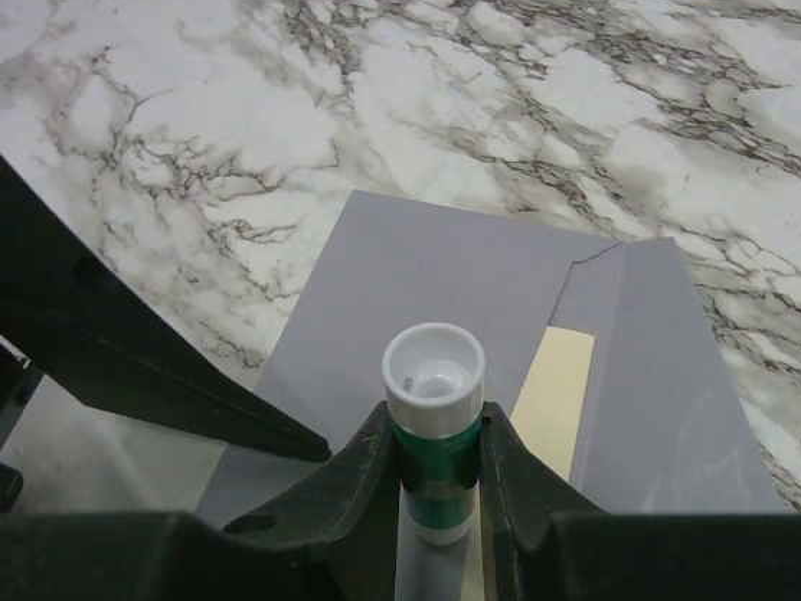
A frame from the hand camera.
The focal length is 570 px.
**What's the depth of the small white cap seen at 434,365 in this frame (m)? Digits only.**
0.109

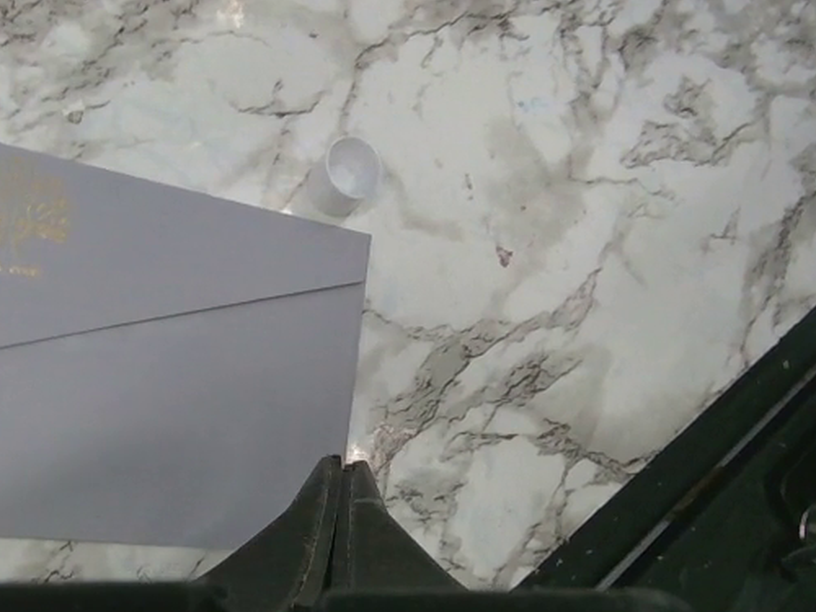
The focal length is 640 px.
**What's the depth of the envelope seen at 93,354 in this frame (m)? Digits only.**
0.188

